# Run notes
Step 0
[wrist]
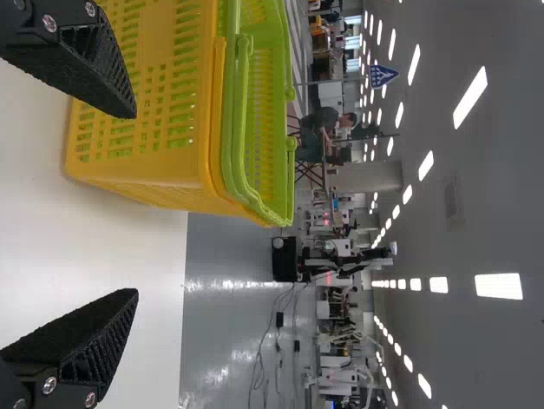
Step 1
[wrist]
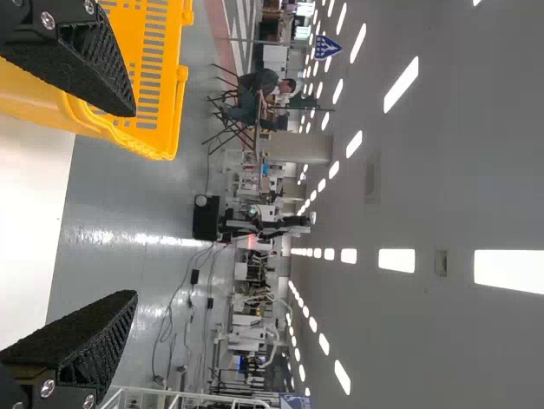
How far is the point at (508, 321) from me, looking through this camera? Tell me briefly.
Roughly 2.35 meters.
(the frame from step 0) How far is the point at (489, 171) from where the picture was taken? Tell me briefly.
It's about 4.03 meters away.
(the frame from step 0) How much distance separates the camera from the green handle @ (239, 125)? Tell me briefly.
It's about 0.28 meters away.
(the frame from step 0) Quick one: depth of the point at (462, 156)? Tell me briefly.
Its depth is about 4.84 meters.
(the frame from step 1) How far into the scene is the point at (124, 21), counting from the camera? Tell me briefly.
Close to 0.49 meters.
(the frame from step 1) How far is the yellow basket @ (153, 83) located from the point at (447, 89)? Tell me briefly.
Around 3.72 meters, point to point.
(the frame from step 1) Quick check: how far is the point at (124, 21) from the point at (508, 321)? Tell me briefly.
Just about 2.85 meters.
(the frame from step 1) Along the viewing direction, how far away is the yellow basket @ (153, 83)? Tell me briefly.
Its depth is about 0.48 meters.
